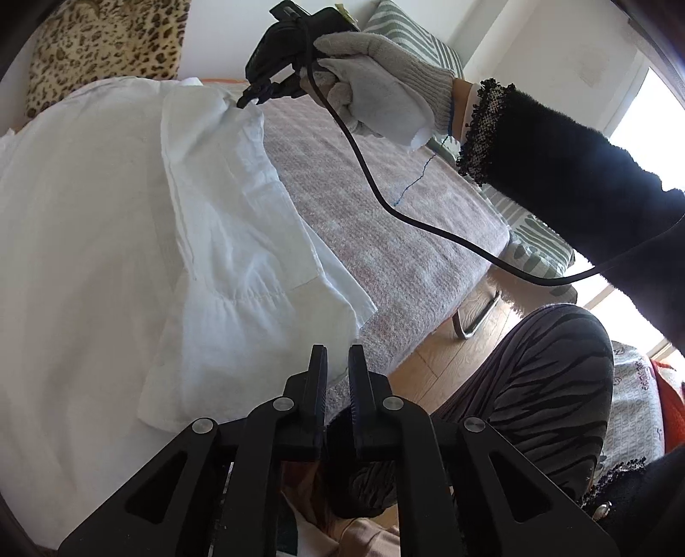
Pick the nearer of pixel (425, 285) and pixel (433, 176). Pixel (425, 285) is the nearer one.
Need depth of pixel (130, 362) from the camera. 3.7in, roughly.
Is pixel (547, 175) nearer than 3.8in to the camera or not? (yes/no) No
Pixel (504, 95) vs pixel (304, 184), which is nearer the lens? Looks like pixel (504, 95).
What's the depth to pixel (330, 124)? Pixel (330, 124) sits about 15.7in away.
